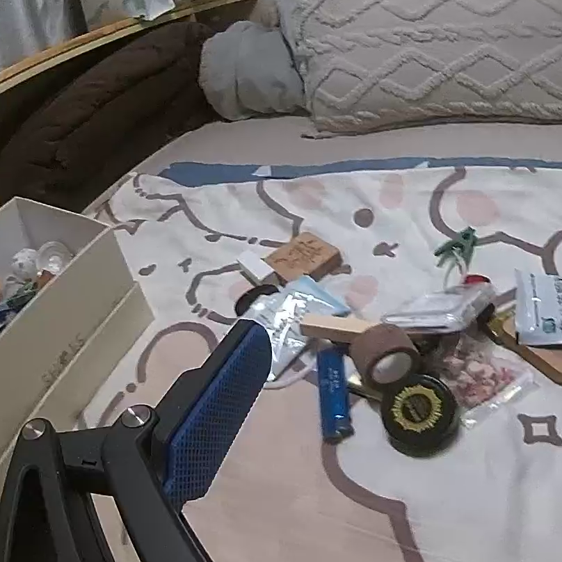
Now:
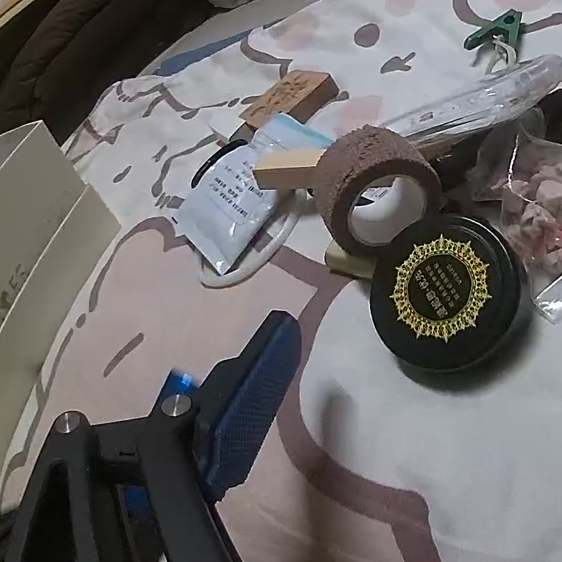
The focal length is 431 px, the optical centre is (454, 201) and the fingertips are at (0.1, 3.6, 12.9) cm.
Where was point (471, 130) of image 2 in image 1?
[437, 332]
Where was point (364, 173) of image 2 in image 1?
[385, 352]
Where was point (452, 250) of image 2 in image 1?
[424, 392]
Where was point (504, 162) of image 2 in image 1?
[452, 348]
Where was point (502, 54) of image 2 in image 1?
[457, 262]
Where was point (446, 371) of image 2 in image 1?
[416, 447]
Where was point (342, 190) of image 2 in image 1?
[373, 358]
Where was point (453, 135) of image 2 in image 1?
[428, 333]
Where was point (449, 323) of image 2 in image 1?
[420, 424]
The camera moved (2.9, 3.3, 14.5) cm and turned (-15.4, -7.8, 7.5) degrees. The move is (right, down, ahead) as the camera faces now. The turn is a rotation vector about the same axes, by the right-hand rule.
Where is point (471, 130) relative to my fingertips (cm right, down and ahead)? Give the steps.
In image 1: (437, 332)
Lens distortion: too large to triangulate
Depth by eye ~ 14.6 cm
Right of the camera = (x - centre x) * depth / focal length = (471 - 454) * 14.6 / 431 = 0.6 cm
Down from the camera = (y - centre y) * depth / focal length = (130 - 201) * 14.6 / 431 = -2.4 cm
From the fingertips = (right, down, depth) - fingertips = (0.6, -2.4, 14.6) - (0.1, 3.6, 12.9) = (0.5, -6.0, 1.7) cm
Would closing now pinch that exact spot? no
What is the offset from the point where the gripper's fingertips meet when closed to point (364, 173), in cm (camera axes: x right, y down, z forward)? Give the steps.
In image 1: (385, 352)
Lens distortion: small
With the camera's turn undone = (385, 352) rotated by (15.4, 7.8, -7.5) degrees = (458, 233)
Disparity in x = 458 - 364 = 94 px
Pixels from centre = 458 - 454 = 4 px
Depth = (focal length * move right - pixels from centre * move ahead) / disparity = (431 * 2.9 - 4 * 14.5) / 94 = (1249.9 - 58) / 94 = 1191.9 / 94 = 12.7 cm
Right of the camera = (x - centre x) * depth / focal length = (364 - 454) * 12.7 / 431 = -2.7 cm
Down from the camera = (y - centre y) * depth / focal length = (173 - 201) * 12.7 / 431 = -0.8 cm
From the fingertips = (right, down, depth) - fingertips = (-2.7, -0.8, 12.7) - (0.1, 3.6, 12.9) = (-2.8, -4.4, -0.2) cm
Would closing now pinch that exact spot? no
